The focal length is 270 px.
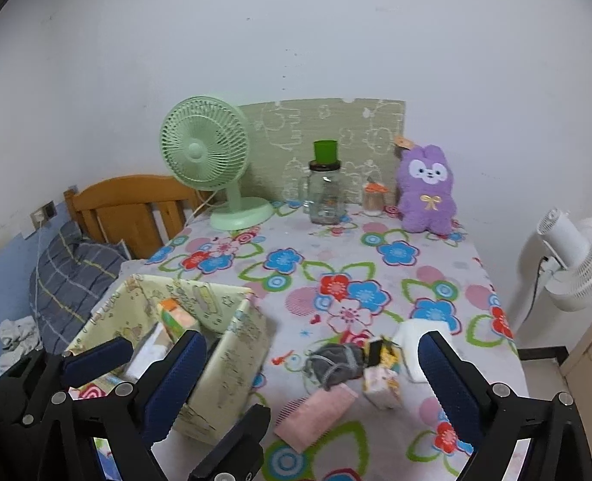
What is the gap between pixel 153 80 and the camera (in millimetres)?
643

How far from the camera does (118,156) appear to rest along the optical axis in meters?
0.818

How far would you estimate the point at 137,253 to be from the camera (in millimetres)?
997

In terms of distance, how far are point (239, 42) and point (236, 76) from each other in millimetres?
99

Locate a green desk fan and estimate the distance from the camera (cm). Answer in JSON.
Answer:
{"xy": [210, 157], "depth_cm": 49.5}

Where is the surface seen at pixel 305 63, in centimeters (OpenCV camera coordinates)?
(1.7, -43.7, 54.9)

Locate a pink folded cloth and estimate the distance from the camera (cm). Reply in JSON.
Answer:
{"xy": [318, 414], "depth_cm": 22.6}

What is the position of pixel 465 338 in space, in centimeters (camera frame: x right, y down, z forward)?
(22.8, 12.9, 28.6)

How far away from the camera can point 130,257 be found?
0.968m

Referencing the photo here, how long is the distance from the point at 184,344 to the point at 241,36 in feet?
2.424

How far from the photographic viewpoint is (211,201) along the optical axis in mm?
796

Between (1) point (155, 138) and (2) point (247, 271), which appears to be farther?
(1) point (155, 138)

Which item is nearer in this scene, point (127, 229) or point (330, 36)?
point (330, 36)

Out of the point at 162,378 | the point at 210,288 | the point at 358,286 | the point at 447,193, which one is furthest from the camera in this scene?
the point at 447,193

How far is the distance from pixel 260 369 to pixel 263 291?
147mm

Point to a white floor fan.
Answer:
[581, 261]

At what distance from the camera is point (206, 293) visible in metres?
0.290

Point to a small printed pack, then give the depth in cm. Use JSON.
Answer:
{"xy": [383, 384], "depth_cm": 20.9}

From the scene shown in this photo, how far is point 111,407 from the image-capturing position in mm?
53

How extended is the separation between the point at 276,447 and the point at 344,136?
64.1 centimetres

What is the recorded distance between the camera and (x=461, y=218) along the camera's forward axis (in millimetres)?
630

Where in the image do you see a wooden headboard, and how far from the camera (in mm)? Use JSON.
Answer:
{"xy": [133, 209], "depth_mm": 885}

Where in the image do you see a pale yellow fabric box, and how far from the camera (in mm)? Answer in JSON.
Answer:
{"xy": [223, 377], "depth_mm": 201}
